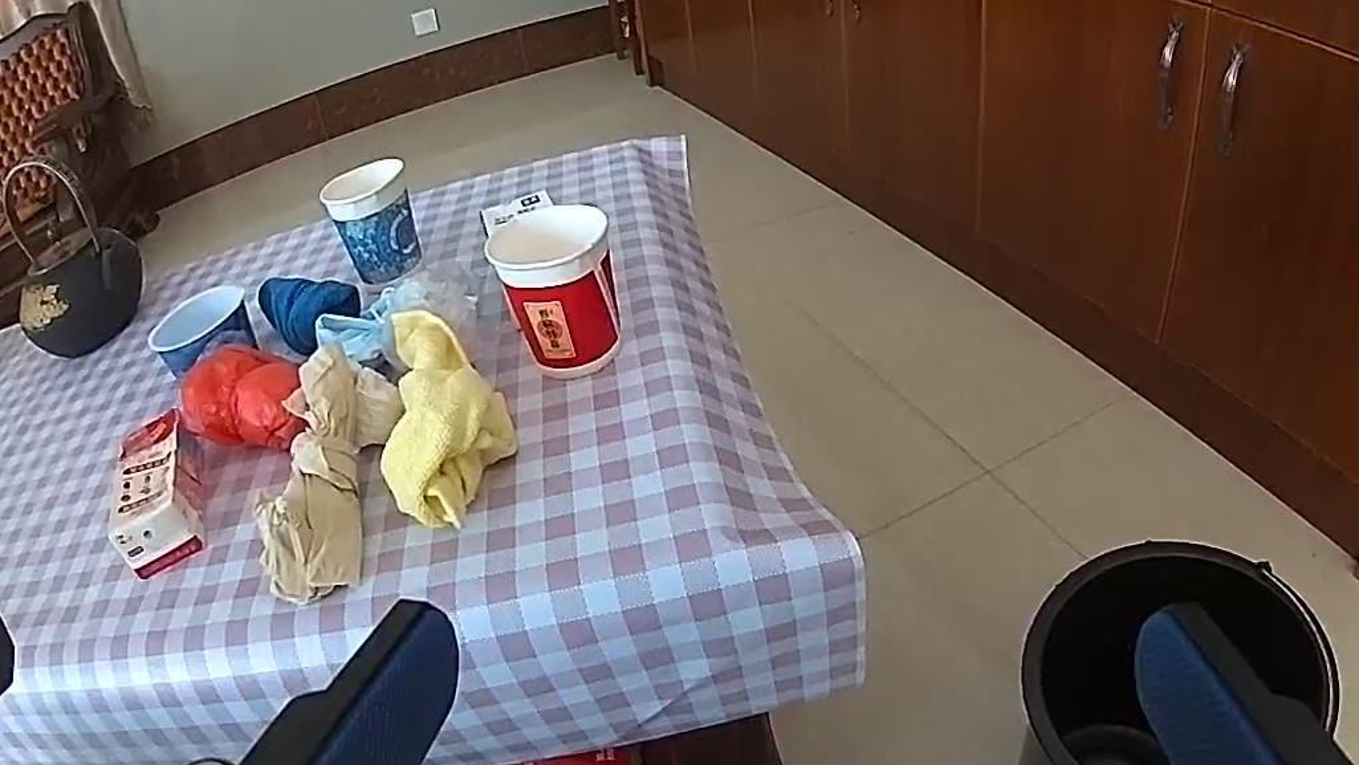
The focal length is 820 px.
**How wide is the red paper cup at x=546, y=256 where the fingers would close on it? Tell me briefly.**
In reality, the red paper cup at x=546, y=256 is 5.8cm wide.

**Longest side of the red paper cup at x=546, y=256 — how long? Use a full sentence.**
The physical length of the red paper cup at x=546, y=256 comes to roughly 9.5cm.

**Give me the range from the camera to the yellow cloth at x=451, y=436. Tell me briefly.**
The depth of the yellow cloth at x=451, y=436 is 34.6cm.

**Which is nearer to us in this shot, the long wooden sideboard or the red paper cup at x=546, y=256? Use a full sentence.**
Comparing the long wooden sideboard with the red paper cup at x=546, y=256, the nearer to the camera is the red paper cup.

